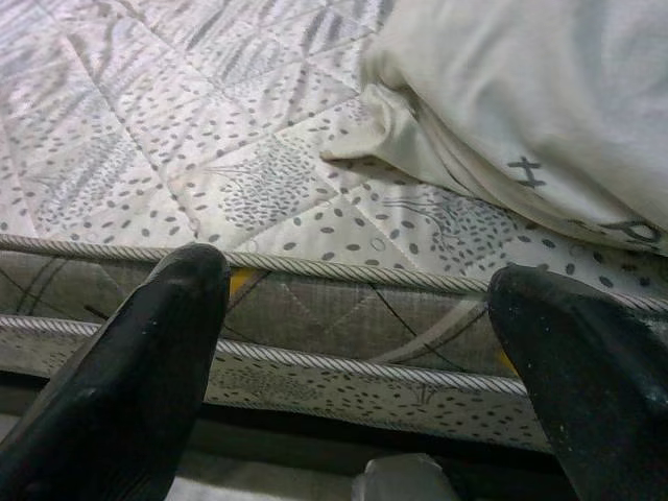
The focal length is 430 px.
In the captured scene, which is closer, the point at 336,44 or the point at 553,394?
the point at 553,394

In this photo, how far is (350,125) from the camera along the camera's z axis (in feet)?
1.183

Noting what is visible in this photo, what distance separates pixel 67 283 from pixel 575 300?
1.080 feet

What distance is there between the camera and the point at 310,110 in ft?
1.253

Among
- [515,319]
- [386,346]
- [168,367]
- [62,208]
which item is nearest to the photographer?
[168,367]

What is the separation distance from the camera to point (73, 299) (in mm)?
309

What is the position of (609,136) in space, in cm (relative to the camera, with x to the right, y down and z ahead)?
(12.0, -5.0, 18.6)

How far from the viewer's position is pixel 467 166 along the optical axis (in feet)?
0.874

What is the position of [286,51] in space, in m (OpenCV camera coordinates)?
(-0.054, -0.216, 0.461)

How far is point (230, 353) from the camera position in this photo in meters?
0.309

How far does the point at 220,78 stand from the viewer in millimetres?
435

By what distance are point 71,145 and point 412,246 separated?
320 mm

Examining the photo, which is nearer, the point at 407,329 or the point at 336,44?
the point at 407,329

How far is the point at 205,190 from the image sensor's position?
0.323 meters

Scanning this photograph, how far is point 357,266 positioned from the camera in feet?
0.876

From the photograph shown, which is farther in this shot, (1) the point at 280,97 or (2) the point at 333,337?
(1) the point at 280,97

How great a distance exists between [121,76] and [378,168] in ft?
1.063

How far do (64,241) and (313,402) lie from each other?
23.2 cm

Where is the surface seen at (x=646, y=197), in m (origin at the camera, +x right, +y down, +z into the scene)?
(0.132, -0.022, 0.179)

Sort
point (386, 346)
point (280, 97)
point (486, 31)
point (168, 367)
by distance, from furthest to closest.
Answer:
point (280, 97) > point (386, 346) > point (486, 31) > point (168, 367)

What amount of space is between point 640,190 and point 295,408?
0.320m

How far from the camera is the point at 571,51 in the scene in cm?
20.2

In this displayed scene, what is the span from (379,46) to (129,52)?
35.7cm
